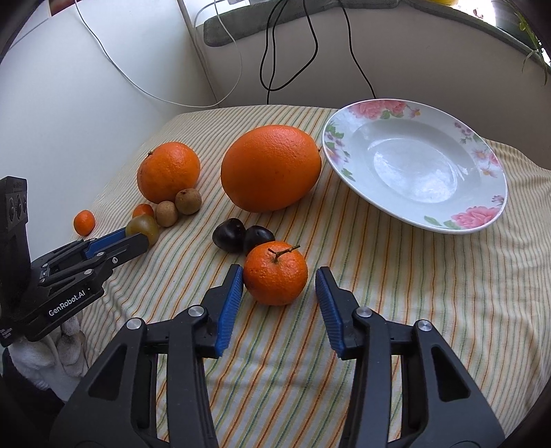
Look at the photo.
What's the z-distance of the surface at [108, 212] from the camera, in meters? 0.236 meters
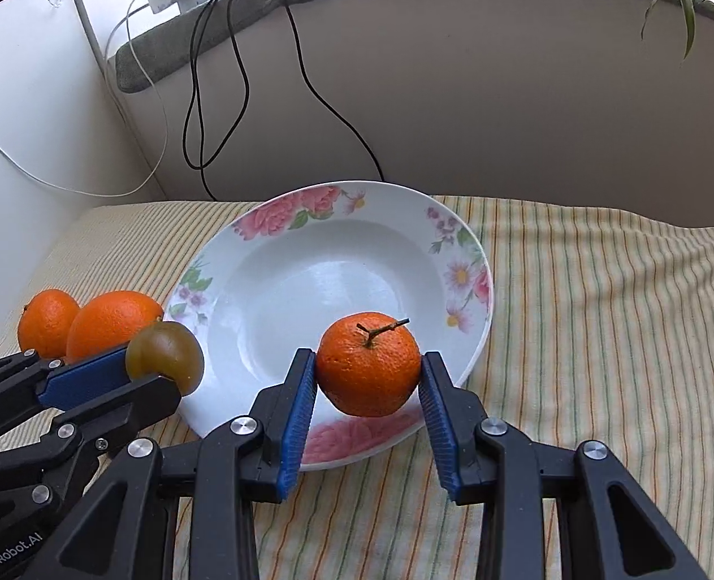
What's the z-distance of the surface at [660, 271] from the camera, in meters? 0.158 meters
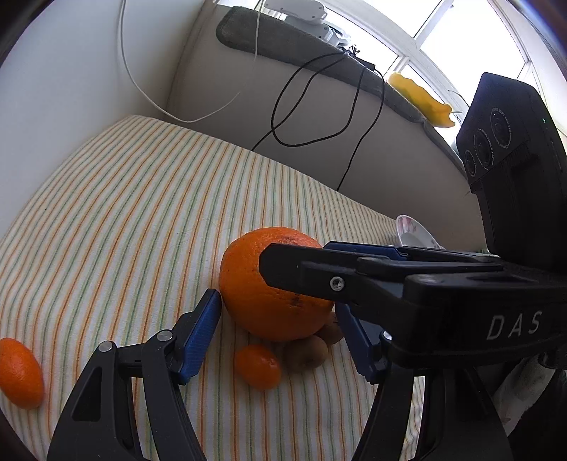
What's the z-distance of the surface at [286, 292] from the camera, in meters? 0.103 meters
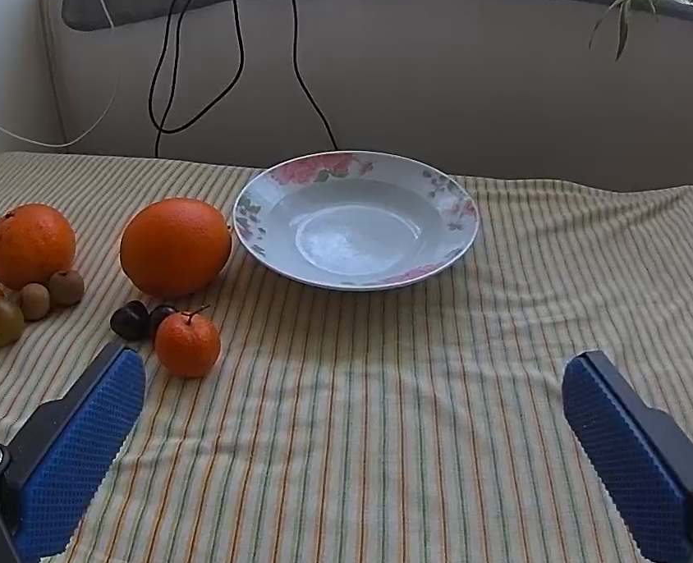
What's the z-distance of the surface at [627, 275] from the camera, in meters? 0.353 meters
